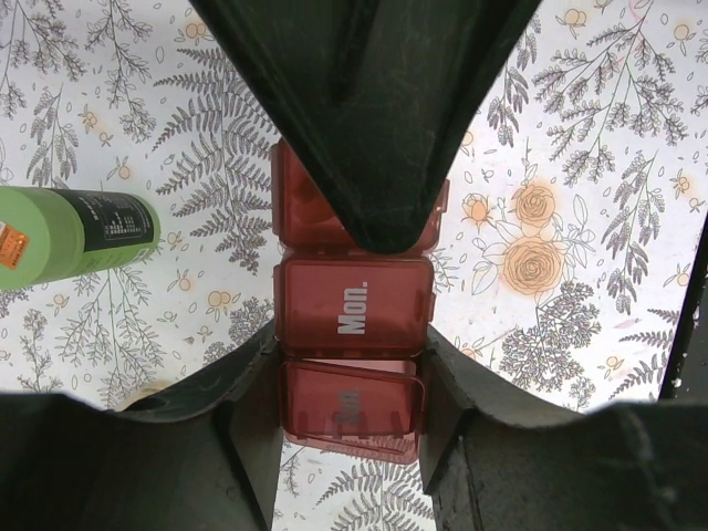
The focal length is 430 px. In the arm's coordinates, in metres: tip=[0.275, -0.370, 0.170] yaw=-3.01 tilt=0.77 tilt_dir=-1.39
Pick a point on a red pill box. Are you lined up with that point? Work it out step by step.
Red pill box: at (357, 306)
Spot straight below the gripper: (350, 325)
Gap right in the image ≈ 0.004 m
Gap up in the image ≈ 0.015 m
Image right, in the arm's axes = (cos(yaw), sin(yaw)) = (cos(-3.01), sin(-3.01)) = (-0.991, -0.131)
Image up, in the arm's axes = (-sin(yaw), cos(yaw)) = (0.131, -0.991)
Move = gap right × image right + gap up × image up = 0.004 × (-0.991, -0.131) + 0.015 × (0.131, -0.991) = (-0.002, -0.015) m
Goal = tip + move = (0.275, -0.370) + (-0.002, -0.015) = (0.273, -0.385) m
Length of the move = √((-0.002)² + (-0.015)²) = 0.015 m
Lined up (within 0.02 m)? 0.015 < 0.02, so yes
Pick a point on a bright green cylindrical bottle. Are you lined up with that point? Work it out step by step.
Bright green cylindrical bottle: at (60, 235)
Spot straight below the gripper: (350, 325)
Gap right in the image ≈ -0.143 m
Gap up in the image ≈ 0.029 m
Image right, in the arm's axes = (cos(yaw), sin(yaw)) = (cos(-3.01), sin(-3.01)) = (-0.991, -0.131)
Image up, in the arm's axes = (-sin(yaw), cos(yaw)) = (0.131, -0.991)
Move = gap right × image right + gap up × image up = -0.143 × (-0.991, -0.131) + 0.029 × (0.131, -0.991) = (0.146, -0.010) m
Goal = tip + move = (0.275, -0.370) + (0.146, -0.010) = (0.421, -0.380) m
Length of the move = √(0.146² + (-0.010)²) = 0.146 m
Lined up (within 0.02 m)? 0.146 ≥ 0.02, so no
